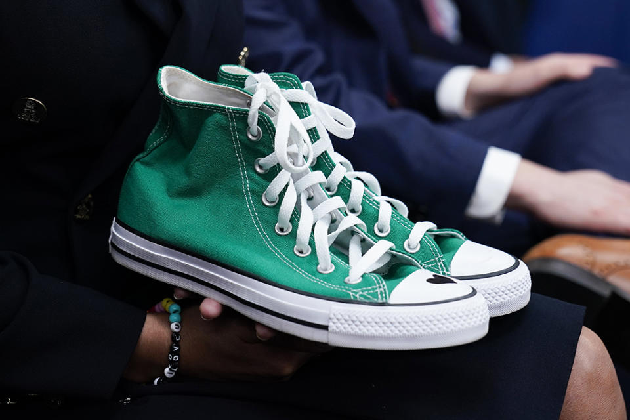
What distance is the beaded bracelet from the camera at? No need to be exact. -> About 63 centimeters
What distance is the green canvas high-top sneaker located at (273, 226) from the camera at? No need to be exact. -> About 62 centimeters
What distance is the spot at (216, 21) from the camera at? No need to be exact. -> About 68 centimeters
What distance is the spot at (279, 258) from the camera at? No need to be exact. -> About 62 centimeters
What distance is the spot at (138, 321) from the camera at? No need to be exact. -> About 62 centimeters
